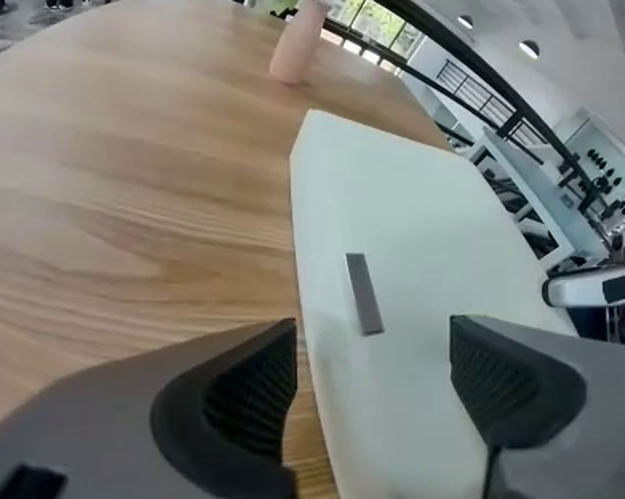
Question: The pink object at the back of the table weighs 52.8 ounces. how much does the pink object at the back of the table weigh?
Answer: It weighs 52.8 ounces.

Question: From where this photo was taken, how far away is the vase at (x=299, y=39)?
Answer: 260 millimetres.

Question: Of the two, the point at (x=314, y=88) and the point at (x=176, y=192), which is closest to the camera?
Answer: The point at (x=176, y=192).

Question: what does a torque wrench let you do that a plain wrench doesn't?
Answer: It lets you tighten a fastener to a specific torque.

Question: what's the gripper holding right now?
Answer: Nothing, the jaws are empty

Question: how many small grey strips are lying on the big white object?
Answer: Just one

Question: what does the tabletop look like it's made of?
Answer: It looks like wood, with visible grain.

